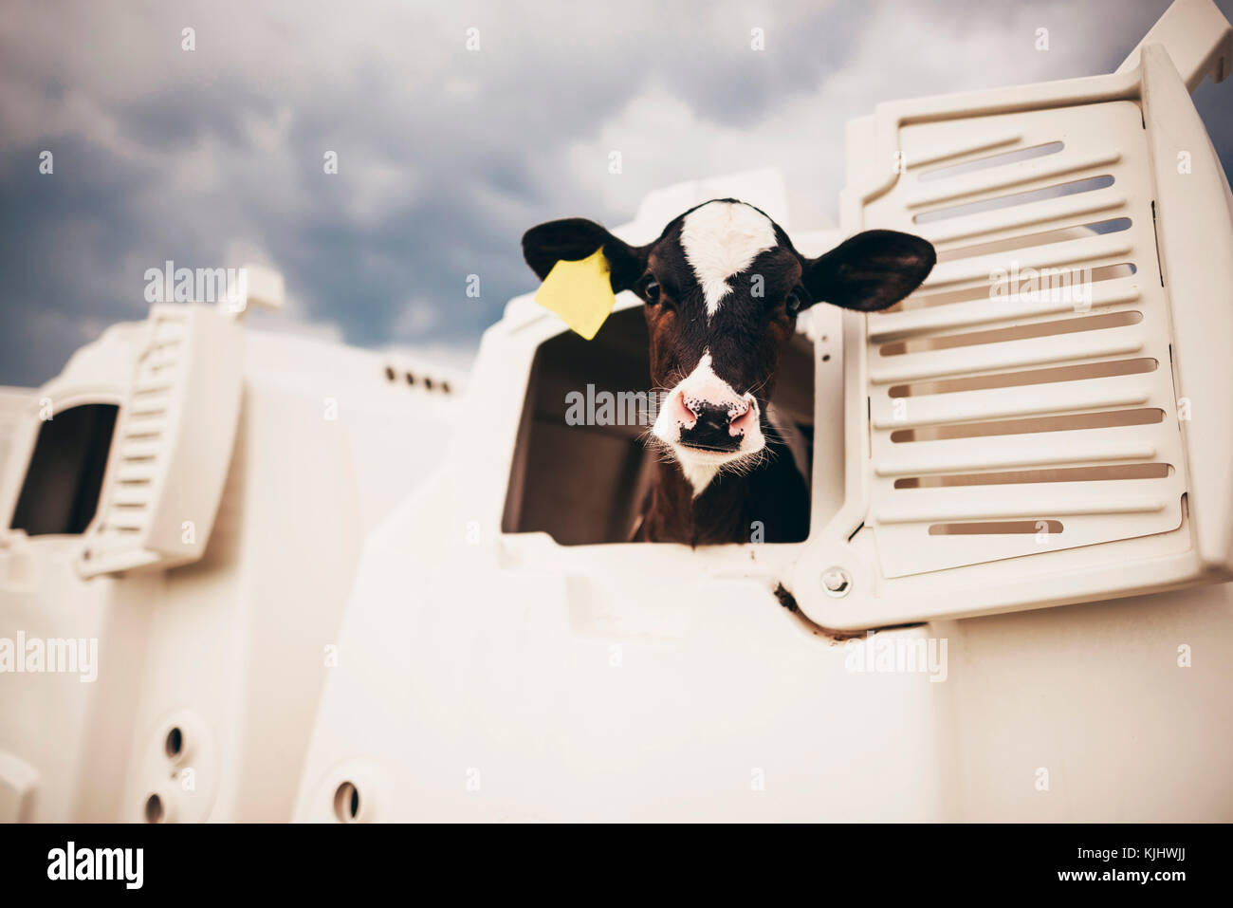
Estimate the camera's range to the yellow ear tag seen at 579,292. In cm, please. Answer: around 74.4cm
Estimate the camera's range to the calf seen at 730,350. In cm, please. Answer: around 65.7cm
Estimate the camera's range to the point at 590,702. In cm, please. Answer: around 64.0cm
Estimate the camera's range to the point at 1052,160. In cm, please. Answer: around 58.5cm
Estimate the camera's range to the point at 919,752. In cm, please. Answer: around 54.3cm
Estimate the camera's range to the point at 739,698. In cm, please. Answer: around 59.6cm
